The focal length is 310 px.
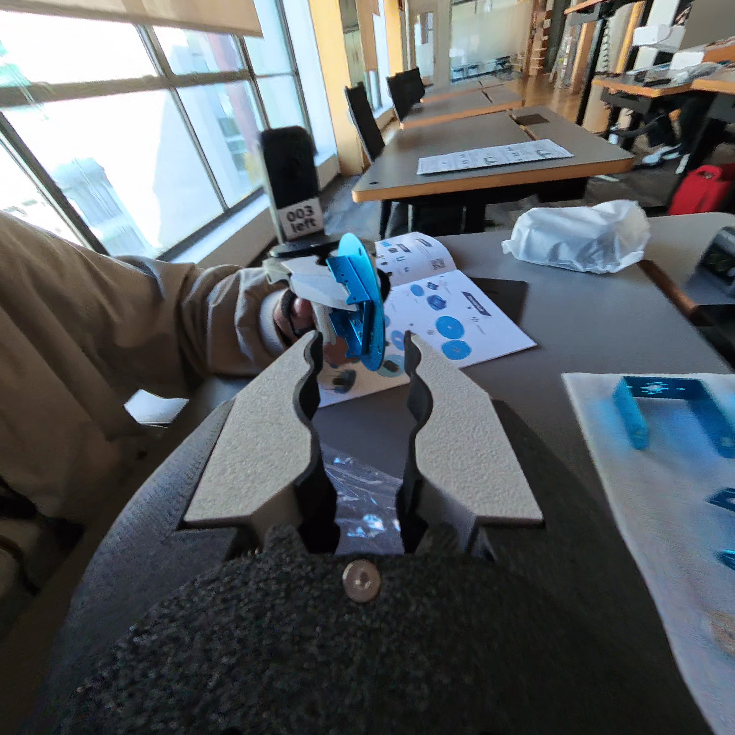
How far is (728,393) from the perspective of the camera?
27.1 cm

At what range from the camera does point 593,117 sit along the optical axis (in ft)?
12.076

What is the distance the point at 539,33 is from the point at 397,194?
6866 mm

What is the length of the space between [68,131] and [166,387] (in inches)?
82.99

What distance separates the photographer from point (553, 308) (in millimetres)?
401

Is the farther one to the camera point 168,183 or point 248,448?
point 168,183

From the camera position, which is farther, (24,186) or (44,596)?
(24,186)

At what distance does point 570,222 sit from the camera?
1.455 ft

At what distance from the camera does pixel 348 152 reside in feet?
13.717

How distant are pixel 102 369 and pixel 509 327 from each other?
498 millimetres

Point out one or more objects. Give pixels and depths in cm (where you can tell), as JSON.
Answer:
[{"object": "white bag", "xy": [576, 238], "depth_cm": 43.1}, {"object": "blue U-bracket", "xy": [659, 388], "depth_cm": 27.2}, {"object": "clear plastic bag", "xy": [358, 497]}, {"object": "open instruction booklet", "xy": [469, 318], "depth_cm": 41.2}, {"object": "blue perforated bracket", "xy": [351, 292], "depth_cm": 16.8}, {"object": "disc", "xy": [355, 254], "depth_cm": 16.3}]

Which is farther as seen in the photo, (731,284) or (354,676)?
(731,284)

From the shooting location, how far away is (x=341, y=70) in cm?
361.1

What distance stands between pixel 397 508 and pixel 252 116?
3.919 meters

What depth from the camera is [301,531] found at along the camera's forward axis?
243 millimetres

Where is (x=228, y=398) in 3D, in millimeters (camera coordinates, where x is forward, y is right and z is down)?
(377, -170, 38)

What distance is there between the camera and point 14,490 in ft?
0.848

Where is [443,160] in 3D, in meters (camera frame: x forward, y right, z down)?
(1.059, 0.262, -0.711)
